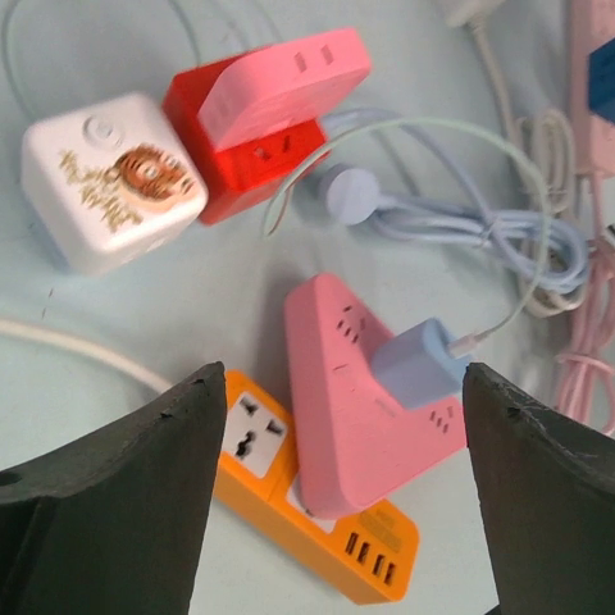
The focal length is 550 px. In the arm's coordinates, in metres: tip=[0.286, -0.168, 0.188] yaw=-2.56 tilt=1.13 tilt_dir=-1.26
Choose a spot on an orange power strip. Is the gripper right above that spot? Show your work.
Orange power strip: pixel (359, 550)
Spot straight below the gripper: (189, 397)
Gap right in the image ≈ 0.087 m
Gap up in the image ≈ -0.084 m
Image right, in the arm's axes = (cos(yaw), sin(yaw)) = (cos(-2.56), sin(-2.56)) = (-0.836, -0.549)
Image up, in the arm's axes = (-sin(yaw), cos(yaw)) = (0.549, -0.836)
Move = gap right × image right + gap up × image up = 0.087 × (-0.836, -0.549) + (-0.084) × (0.549, -0.836) = (-0.119, 0.022) m
Target = tip + move = (0.286, -0.168) + (-0.119, 0.022) = (0.167, -0.146) m
Distance to move = √((-0.119)² + 0.022²) = 0.121 m
Lined up (within 0.02 m)? 0.121 ≥ 0.02, so no
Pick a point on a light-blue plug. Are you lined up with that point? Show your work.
Light-blue plug: pixel (419, 372)
Spot straight below the gripper: (189, 397)
Gap right in the image ≈ 0.109 m
Gap up in the image ≈ 0.012 m
Image right, in the arm's axes = (cos(yaw), sin(yaw)) = (cos(-2.56), sin(-2.56)) = (-0.836, -0.549)
Image up, in the arm's axes = (-sin(yaw), cos(yaw)) = (0.549, -0.836)
Move = gap right × image right + gap up × image up = 0.109 × (-0.836, -0.549) + 0.012 × (0.549, -0.836) = (-0.085, -0.070) m
Target = tip + move = (0.286, -0.168) + (-0.085, -0.070) = (0.201, -0.238) m
Distance to move = √((-0.085)² + (-0.070)²) = 0.110 m
Lined up (within 0.02 m)? 0.110 ≥ 0.02, so no
